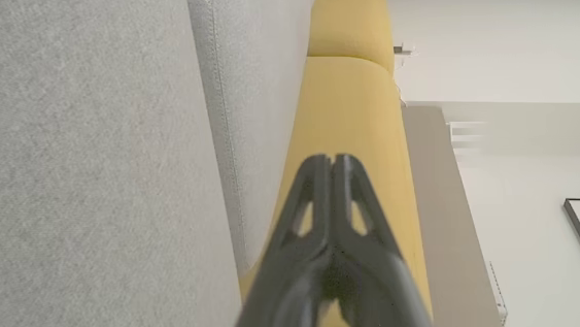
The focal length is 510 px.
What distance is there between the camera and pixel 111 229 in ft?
0.876

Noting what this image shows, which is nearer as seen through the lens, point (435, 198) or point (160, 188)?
point (160, 188)

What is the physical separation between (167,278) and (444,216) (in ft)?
4.466

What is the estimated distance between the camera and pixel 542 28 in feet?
9.181

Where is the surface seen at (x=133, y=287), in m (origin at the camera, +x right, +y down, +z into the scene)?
(-0.087, 0.069, 0.293)

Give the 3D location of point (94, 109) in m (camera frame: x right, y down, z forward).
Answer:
(-0.093, -0.026, 0.247)

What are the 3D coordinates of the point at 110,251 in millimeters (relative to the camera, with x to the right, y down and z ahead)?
(-91, 44, 268)

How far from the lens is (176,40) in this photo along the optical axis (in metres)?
0.370

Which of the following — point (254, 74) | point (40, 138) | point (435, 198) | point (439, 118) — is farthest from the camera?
point (439, 118)

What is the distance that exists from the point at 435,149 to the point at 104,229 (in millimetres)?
1735

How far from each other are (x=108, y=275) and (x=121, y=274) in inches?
0.45

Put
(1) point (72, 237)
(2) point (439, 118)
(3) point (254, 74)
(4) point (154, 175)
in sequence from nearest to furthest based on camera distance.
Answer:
(1) point (72, 237) → (4) point (154, 175) → (3) point (254, 74) → (2) point (439, 118)

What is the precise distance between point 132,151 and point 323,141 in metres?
1.064

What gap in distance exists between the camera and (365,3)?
2180 millimetres

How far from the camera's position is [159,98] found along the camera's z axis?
0.326 meters

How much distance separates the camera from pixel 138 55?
294mm

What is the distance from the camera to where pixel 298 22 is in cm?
125.2

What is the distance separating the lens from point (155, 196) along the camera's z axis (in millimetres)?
321

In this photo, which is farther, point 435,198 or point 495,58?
point 495,58

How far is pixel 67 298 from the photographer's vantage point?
0.233 m

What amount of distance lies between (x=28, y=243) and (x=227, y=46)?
500mm

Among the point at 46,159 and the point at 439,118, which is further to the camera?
the point at 439,118

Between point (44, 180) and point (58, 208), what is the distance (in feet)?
0.054
